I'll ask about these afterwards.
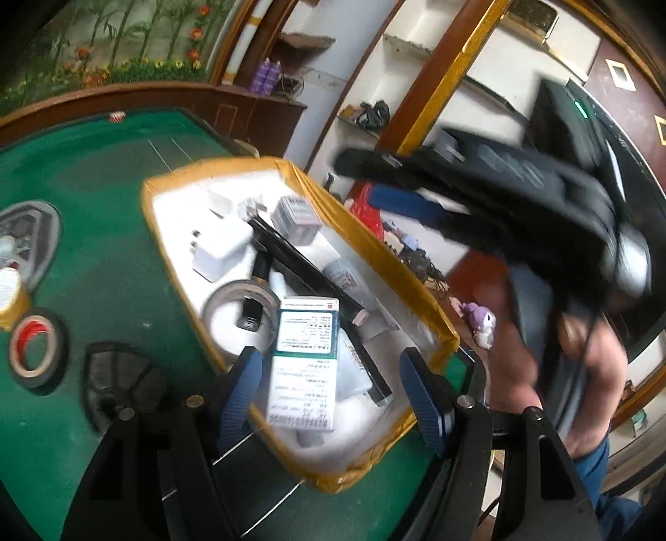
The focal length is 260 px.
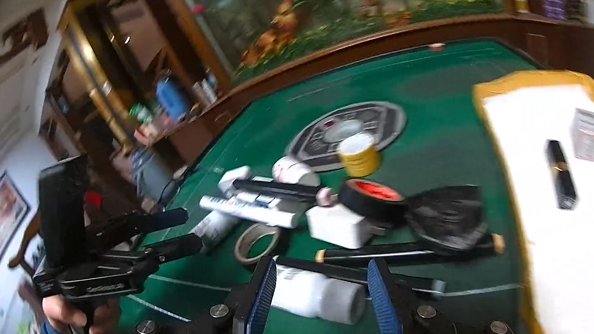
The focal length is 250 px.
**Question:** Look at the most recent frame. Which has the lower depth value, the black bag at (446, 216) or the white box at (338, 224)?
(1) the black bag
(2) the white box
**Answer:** 1

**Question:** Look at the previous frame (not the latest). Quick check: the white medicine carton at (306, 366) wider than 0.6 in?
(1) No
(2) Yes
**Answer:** 2

